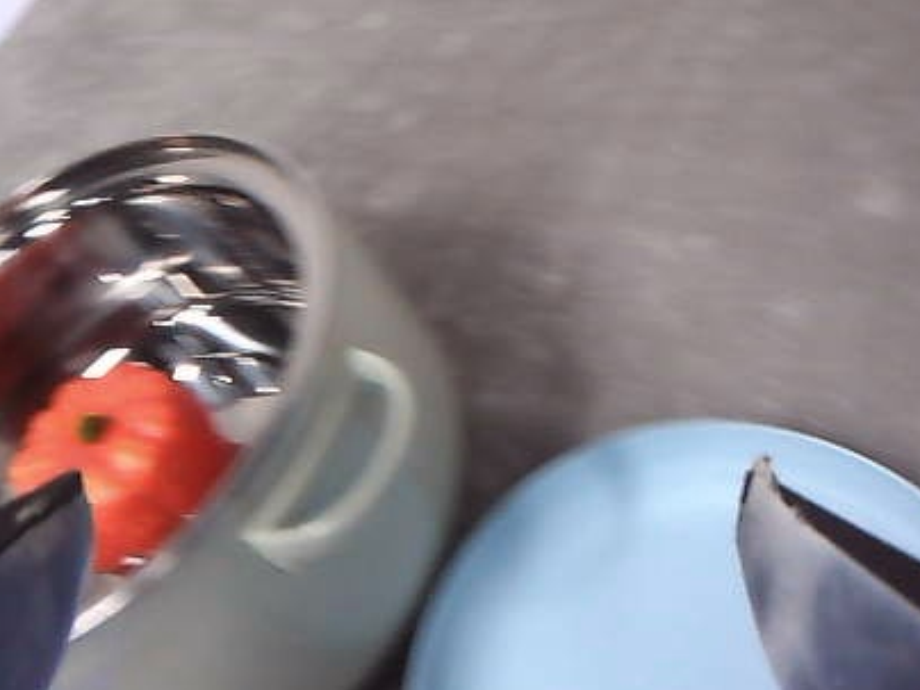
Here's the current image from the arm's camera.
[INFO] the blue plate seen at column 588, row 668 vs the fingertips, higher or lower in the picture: lower
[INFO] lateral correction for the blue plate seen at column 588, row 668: right
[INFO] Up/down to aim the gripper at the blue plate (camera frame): down
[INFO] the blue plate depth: 36.4 cm
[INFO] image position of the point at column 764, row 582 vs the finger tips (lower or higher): lower
